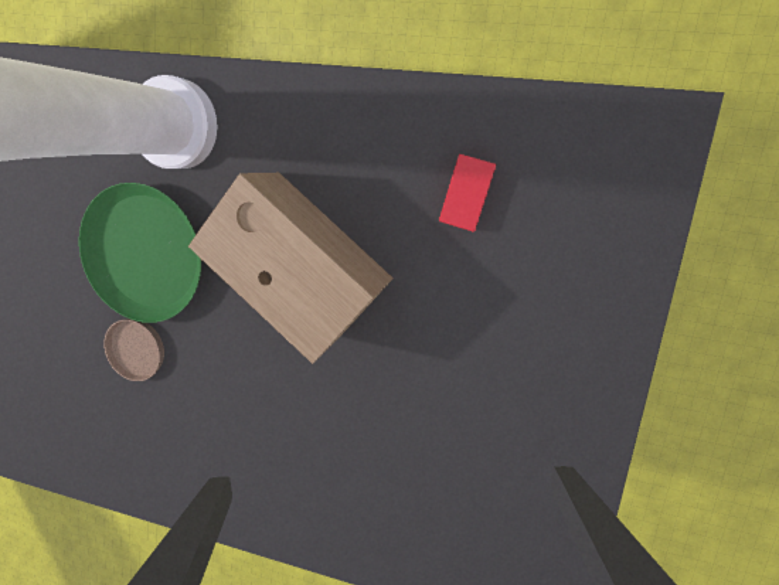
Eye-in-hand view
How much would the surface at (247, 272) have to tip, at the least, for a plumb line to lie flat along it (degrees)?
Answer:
90
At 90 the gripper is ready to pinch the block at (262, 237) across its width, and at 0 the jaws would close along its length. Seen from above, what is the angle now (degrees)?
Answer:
43
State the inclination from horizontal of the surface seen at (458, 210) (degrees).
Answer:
0
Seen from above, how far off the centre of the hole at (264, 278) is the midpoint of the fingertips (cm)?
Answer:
18.1
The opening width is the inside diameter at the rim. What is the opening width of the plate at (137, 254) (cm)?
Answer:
15.0
